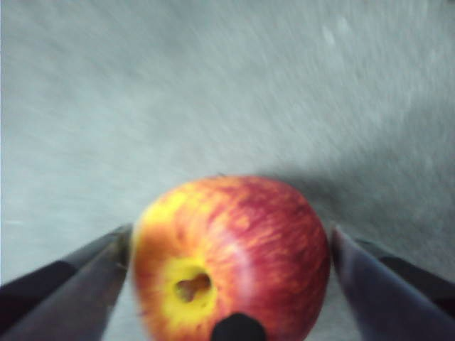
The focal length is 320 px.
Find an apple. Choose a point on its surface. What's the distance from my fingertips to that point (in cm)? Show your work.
Where the fingertips would meet: pixel (232, 231), depth ≈ 13.4 cm
Apple: pixel (225, 245), depth ≈ 9.5 cm
Ahead = object depth - fingertip depth = 9.5 - 13.4 = -3.9 cm
Right of the fingertips ≈ -0.2 cm
Down from the fingertips ≈ -0.3 cm
Distance = √(ahead² + right² + down²) = √((-3.9)² + (-0.2)² + (-0.3)²) = 3.9 cm
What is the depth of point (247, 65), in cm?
17.5
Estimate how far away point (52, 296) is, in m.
0.079
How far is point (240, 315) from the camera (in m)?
0.083
